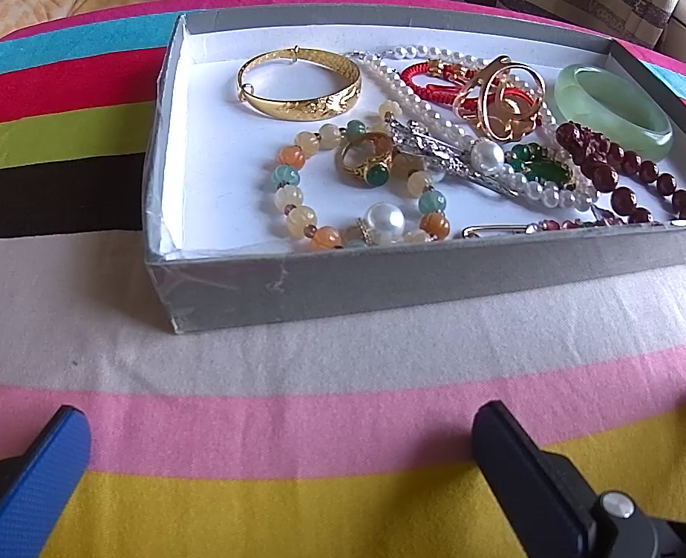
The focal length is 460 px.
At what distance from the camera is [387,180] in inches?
6.56

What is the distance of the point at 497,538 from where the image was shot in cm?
10.2

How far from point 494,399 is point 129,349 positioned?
108 mm

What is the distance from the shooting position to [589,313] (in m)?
0.149

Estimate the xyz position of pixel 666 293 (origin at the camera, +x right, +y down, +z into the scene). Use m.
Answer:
(0.139, 0.005, 0.160)

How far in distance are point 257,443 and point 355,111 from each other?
15.1cm

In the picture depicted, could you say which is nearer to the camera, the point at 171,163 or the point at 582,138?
the point at 171,163

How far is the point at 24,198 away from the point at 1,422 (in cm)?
10.0

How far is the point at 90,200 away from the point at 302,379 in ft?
0.360

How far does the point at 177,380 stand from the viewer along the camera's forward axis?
0.120 meters

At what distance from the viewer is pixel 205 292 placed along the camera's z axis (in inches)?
4.49

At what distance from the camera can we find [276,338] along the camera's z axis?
5.17 inches

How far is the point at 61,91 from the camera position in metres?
0.206

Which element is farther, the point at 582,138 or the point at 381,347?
the point at 582,138

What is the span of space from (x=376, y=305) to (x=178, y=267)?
2.36 inches

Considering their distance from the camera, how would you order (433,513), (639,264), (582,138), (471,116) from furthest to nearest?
(471,116) → (582,138) → (639,264) → (433,513)

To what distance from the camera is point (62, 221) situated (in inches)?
5.90

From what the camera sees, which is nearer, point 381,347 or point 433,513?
point 433,513

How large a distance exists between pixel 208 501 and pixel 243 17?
0.229 meters

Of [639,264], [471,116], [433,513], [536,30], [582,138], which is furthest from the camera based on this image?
[536,30]

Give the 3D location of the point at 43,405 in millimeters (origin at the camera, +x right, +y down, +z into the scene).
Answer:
(-85, 37, 108)

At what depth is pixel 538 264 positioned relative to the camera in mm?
139

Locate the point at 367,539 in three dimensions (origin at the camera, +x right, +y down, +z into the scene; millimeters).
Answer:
(8, 64, 100)
